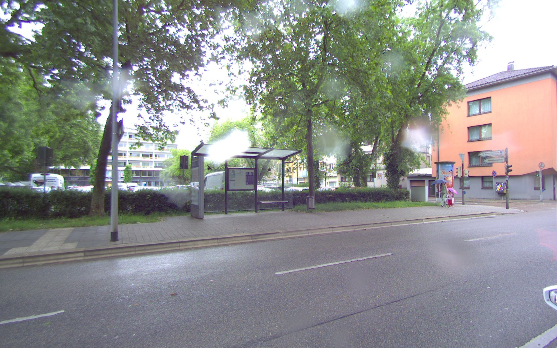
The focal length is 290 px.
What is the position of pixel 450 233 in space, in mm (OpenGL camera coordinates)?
(5153, -1682, -8674)

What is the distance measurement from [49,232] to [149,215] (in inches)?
140

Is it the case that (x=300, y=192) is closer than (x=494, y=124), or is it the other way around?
(x=300, y=192)

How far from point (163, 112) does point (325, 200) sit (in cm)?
1110

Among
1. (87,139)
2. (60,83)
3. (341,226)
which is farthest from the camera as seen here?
(87,139)

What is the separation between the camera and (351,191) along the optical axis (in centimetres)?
1946

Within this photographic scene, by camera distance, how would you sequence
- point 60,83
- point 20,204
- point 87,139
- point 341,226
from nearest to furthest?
1. point 60,83
2. point 341,226
3. point 20,204
4. point 87,139

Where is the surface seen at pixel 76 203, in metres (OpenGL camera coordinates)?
(-8.73, -1.13, -12.20)

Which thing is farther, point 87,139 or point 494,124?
point 87,139

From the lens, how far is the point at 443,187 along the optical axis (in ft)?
59.0

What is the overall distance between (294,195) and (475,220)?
907 cm

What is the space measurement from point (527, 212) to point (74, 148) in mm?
64644

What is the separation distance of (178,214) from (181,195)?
210 centimetres

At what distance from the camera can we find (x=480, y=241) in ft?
24.4

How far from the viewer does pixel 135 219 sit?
32.4 ft

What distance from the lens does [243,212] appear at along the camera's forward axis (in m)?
12.6

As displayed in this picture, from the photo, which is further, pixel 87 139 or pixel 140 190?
pixel 87 139

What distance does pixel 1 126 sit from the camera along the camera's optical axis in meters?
19.7

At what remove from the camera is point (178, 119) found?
1185cm

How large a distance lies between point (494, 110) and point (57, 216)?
3757 cm

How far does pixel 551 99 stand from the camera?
27.3m

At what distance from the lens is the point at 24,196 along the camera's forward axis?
1074 centimetres

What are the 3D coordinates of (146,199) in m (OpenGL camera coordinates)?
(-5.97, -0.98, -12.72)
